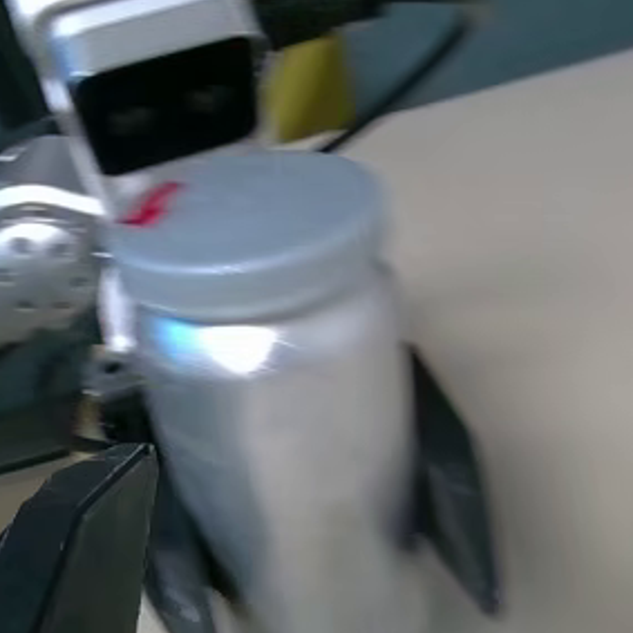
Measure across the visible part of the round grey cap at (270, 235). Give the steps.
Physical size ~ 4.9 cm
Opposite edges: (117, 235), (381, 235)
Apparent size = 381 - 117 = 264 px
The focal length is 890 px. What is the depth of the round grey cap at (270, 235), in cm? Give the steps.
Distance from the camera = focal length * physical size / apparent size = 890 * 4.9 / 264 = 16.5 cm
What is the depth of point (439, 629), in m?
0.341
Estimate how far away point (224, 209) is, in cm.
16.8
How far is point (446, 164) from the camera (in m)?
0.692
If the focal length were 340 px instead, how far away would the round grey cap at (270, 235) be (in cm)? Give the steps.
Distance from the camera = focal length * physical size / apparent size = 340 * 4.9 / 264 = 6.3 cm
